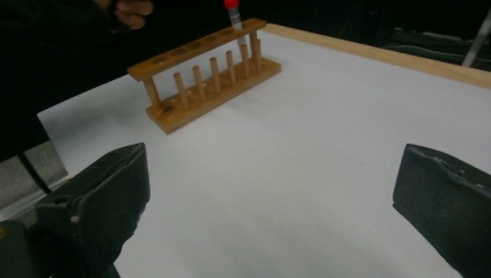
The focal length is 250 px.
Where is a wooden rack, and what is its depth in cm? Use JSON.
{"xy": [173, 112], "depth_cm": 37.9}
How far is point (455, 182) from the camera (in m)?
0.07
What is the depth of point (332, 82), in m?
0.42
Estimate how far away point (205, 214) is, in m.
0.26
